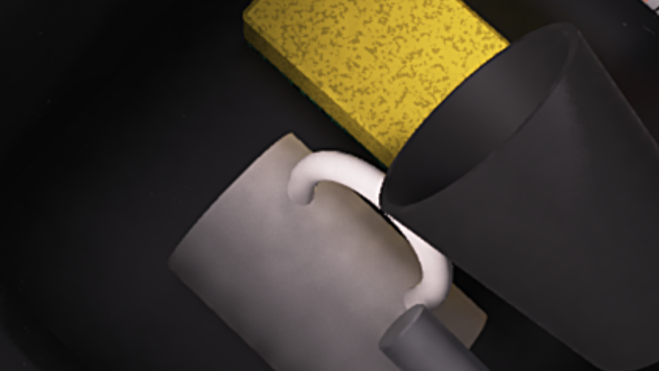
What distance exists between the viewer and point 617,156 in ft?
1.011

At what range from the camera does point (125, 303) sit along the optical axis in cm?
44.1

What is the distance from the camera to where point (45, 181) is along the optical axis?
0.445m

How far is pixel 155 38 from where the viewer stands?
1.493 feet

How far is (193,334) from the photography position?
44.1 centimetres

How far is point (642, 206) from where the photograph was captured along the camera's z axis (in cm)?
31.2

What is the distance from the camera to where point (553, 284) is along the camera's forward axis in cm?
31.7

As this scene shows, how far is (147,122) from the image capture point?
1.478 ft

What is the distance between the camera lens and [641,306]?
320 millimetres
